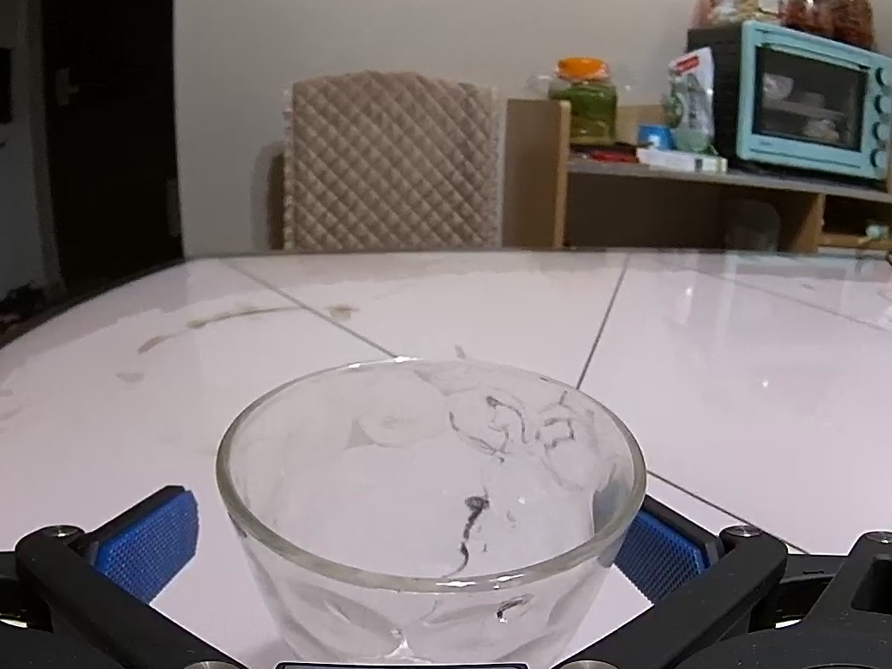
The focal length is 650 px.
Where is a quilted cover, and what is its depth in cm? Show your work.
Pixel: (390, 158)
Edges: (284, 161), (497, 161)
Apparent size = 497 - 284 = 213 px
True size ~ 41.4 cm
Depth = focal length * true size / apparent size = 650 * 41.4 / 213 = 126.3 cm
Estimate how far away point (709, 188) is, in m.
1.37
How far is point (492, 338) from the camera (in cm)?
43.0
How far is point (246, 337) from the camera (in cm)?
42.6
